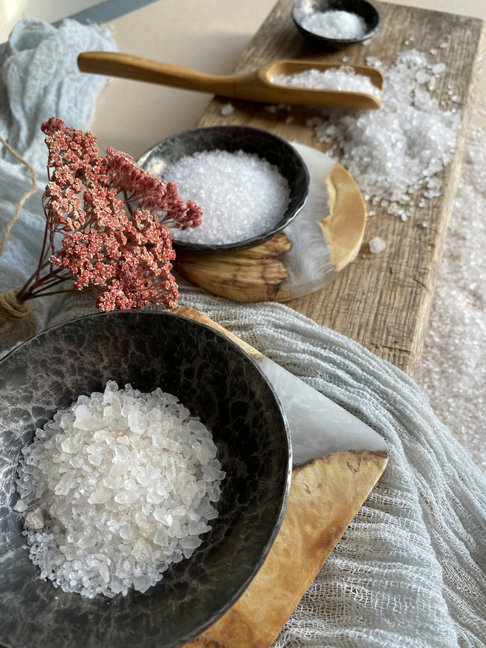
(1) I want to know how far the black bowl with fine salt at (x=232, y=184) is from the camera.
Solution: 41.3cm.
(2) Which has the lower depth value, the wooden salt scoop or the pile of white salt crystal at (x=116, y=490)?
Solution: The pile of white salt crystal.
(3) Quick one: depth of the spot at pixel (x=468, y=203)?
Solution: 51.3cm.
(4) So is the spot at pixel (x=238, y=81) further from the camera than 80cm, would you say? Answer yes or no.
Solution: No.
(5) Say the depth of the black ceramic bowl at (x=232, y=145).
Solution: 44.1cm.
(6) Distance from the wooden salt scoop at (x=233, y=83) to the black ceramic bowl at (x=232, y=145)?
Solution: 7.2cm.
(7) Depth estimate for the spot at pixel (x=158, y=408), please.
Solution: 33.4cm.
